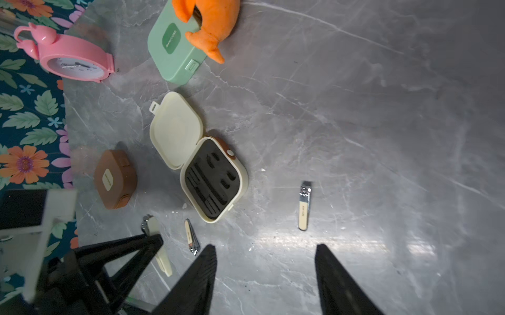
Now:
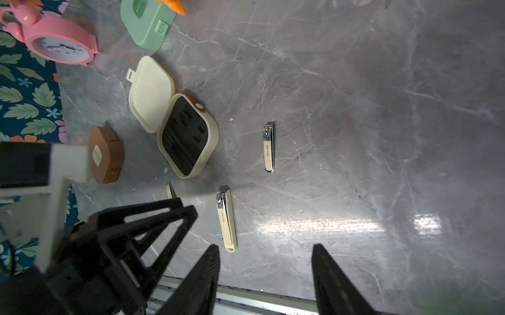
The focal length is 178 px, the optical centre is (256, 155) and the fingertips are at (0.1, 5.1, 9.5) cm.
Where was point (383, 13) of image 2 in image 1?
[433, 103]
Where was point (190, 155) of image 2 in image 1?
[215, 198]
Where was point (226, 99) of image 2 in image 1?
[259, 149]
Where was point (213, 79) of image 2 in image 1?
[246, 126]
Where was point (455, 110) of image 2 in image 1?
[501, 209]
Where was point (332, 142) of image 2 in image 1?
[372, 214]
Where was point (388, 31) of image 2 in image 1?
[437, 121]
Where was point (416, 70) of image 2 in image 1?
[464, 163]
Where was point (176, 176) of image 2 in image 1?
[198, 216]
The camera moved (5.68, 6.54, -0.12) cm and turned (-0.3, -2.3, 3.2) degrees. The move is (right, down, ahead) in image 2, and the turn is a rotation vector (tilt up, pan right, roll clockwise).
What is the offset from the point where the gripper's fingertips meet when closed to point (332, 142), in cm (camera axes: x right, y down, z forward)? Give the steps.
In image 1: (372, 214)
Lens distortion: small, but non-square pixels can throw off triangulation
Depth by eye ≈ 19.1 cm
Right of the camera ≈ 8.2 cm
Down from the camera ≈ -1.2 cm
Offset = (right, down, depth) − fingertips = (8.2, -1.2, 19.1) − (0.1, 5.1, 9.5) = (8.1, -6.3, 9.6) cm
Would the fingertips close on that exact spot? no
